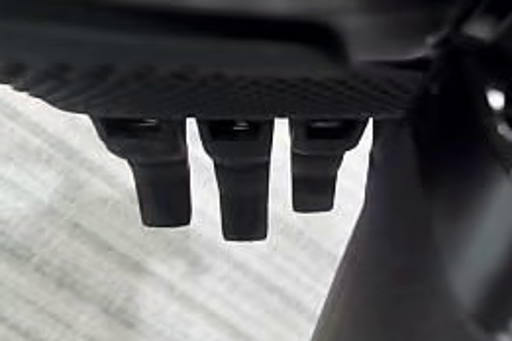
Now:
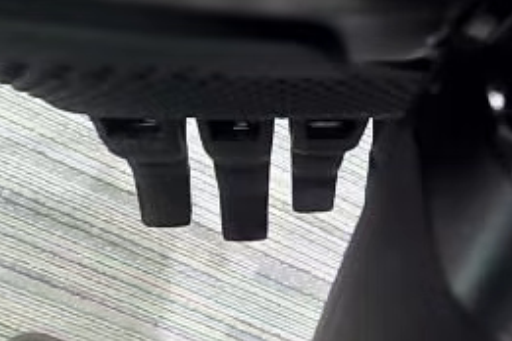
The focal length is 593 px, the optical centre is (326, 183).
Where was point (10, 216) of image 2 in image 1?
[32, 282]
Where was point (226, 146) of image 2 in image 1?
on the gripper
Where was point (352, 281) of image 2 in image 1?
on the gripper
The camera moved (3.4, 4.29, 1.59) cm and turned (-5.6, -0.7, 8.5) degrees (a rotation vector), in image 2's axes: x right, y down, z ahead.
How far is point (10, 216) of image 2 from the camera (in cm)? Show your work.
Same point in image 1: (32, 282)
Lens distortion: small
Without the rotation = (32, 282) rotated by (5.6, 0.7, -8.5) degrees = (58, 264)
Parallax in x = 58 - 10 = 48 px
Pixels from centre = 58 - 326 = -268 px
Depth = (focal length * move right - pixels from centre * move ahead) / parallax = (593 * 3.4 - (-268) * 1.59) / 48 = (2016.2 - (-426.12)) / 48 = 2442.32 / 48 = 50.9 cm
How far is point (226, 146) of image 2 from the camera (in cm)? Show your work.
Same point in image 1: it moves with the camera, so can't triangulate
Depth ~ 13.2 cm
